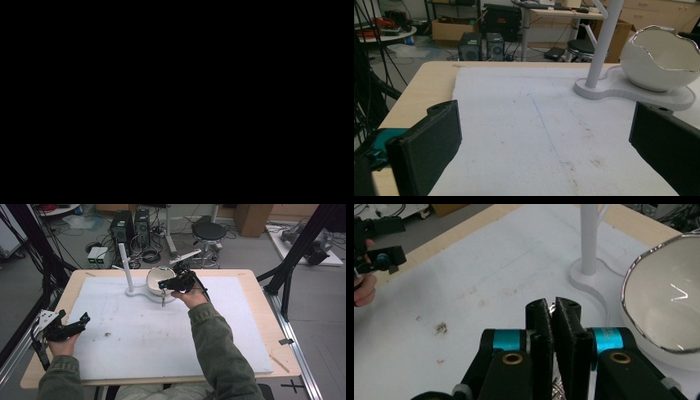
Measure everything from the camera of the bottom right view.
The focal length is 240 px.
Pick the farther one: the white bowl @ <691, 310> or pixel <566, 228>. -> Pixel <566, 228> is the farther one.
How distant is the white bowl @ <691, 310> from pixel <566, 228>? No need to be exact. -> Around 0.26 m, point to point.
is pixel <697, 318> closer than 0.41 m to the camera
(Y/N) -> Y
What's the distance from my viewpoint to pixel <641, 300>? No need to be exact. -> About 0.29 m from the camera.
Taking 0.2 m as the threshold, is pixel <590, 220> beyond it from the camera? (Y/N) -> Y
What's the depth to pixel <576, 323>? No need to be exact. -> It's roughly 0.09 m from the lens.
How far back from the lens is pixel <377, 261>? No need to be exact. -> Somewhere near 0.30 m.
Please report the distance between the lens and pixel <604, 313>. No need to be exact. -> Roughly 0.33 m.
